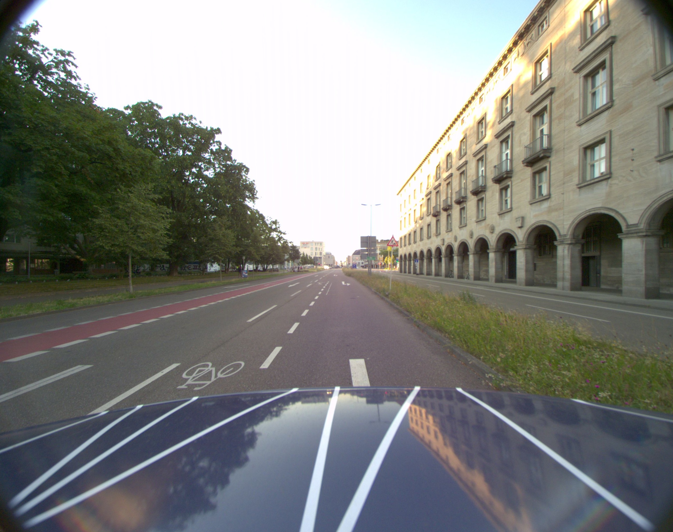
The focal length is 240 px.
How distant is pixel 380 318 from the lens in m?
7.35

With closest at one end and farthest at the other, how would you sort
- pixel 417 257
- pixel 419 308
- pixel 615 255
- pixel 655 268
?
1. pixel 419 308
2. pixel 655 268
3. pixel 615 255
4. pixel 417 257

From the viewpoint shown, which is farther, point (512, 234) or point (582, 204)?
point (512, 234)

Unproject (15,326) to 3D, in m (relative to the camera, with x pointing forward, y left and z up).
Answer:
(7.68, 10.45, -1.87)

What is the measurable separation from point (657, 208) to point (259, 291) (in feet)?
70.4

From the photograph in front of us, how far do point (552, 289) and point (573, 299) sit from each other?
14.0 feet

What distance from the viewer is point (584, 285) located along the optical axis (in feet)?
58.4

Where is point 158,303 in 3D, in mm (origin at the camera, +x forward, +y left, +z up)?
(12104, 9196, -1776)

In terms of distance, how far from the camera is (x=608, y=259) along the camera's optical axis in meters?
16.0

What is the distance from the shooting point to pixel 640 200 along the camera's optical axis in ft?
37.8

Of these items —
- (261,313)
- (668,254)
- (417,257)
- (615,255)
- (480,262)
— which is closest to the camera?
(261,313)

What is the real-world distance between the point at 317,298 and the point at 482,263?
26.5 meters

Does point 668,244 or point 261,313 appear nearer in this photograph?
point 261,313

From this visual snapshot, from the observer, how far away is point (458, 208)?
29485 mm

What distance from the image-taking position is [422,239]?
42072 mm

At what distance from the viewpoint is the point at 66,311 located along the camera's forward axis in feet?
31.2

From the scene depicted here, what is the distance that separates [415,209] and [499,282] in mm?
27919

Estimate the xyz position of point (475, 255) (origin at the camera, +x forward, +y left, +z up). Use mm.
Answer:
(25932, -15109, 1413)

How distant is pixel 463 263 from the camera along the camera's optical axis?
29558mm

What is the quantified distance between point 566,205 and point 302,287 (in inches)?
741

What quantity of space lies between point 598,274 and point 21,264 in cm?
7719

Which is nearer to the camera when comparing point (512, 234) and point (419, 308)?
point (419, 308)

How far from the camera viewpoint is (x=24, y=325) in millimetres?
7799
